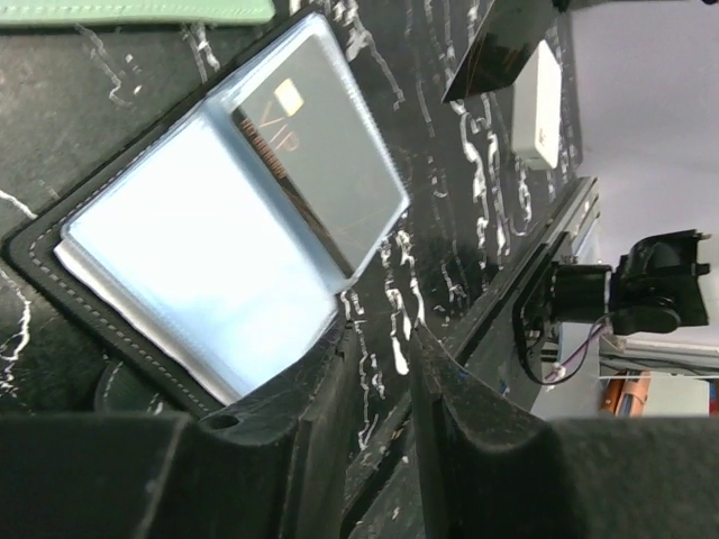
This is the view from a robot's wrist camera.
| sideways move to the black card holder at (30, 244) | 8.9 cm to the left. |
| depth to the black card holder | 12.3 cm. |
